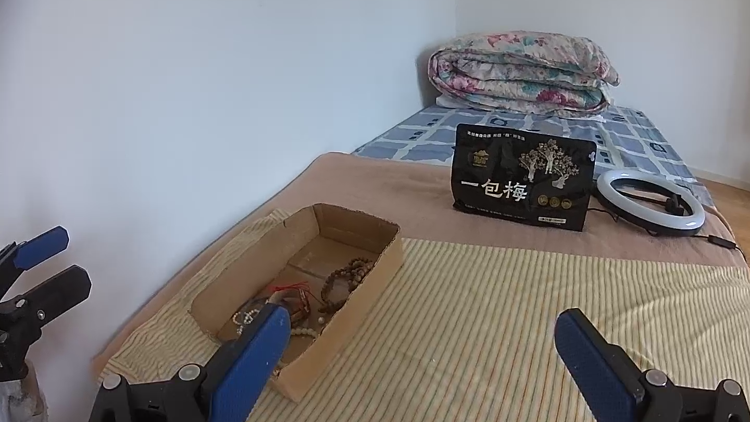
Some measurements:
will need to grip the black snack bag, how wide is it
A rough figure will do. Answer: 0.15 m.
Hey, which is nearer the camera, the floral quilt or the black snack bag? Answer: The black snack bag.
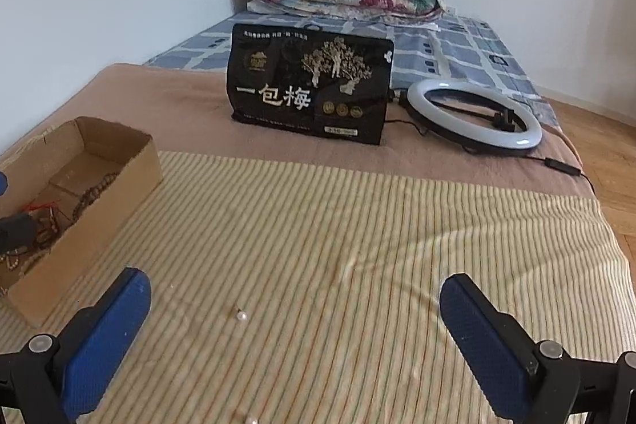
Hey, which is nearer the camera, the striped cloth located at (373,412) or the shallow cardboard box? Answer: The striped cloth.
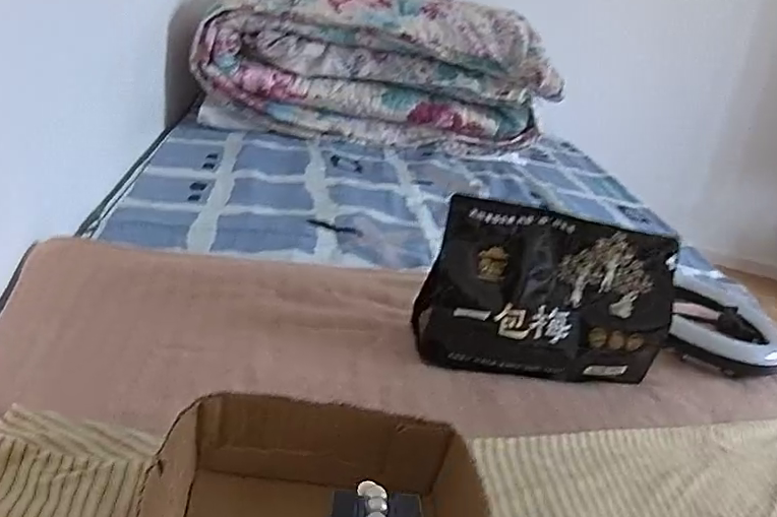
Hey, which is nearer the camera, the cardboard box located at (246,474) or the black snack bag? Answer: The cardboard box.
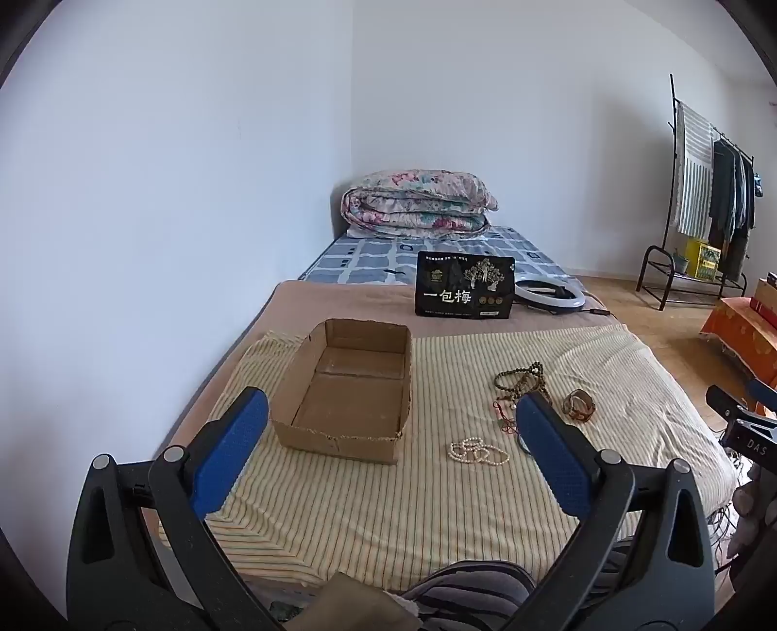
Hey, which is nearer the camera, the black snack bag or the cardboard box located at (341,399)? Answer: The cardboard box.
